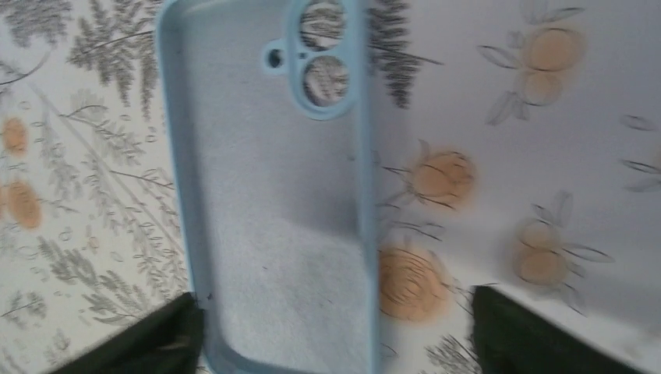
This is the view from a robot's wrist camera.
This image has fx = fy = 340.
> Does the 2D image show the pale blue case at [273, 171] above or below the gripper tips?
above
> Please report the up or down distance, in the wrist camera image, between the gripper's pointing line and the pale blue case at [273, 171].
up by 0.025 metres
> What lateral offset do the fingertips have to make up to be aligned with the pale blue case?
left by 0.025 metres
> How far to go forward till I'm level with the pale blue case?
0.043 metres
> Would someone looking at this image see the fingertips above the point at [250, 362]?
yes
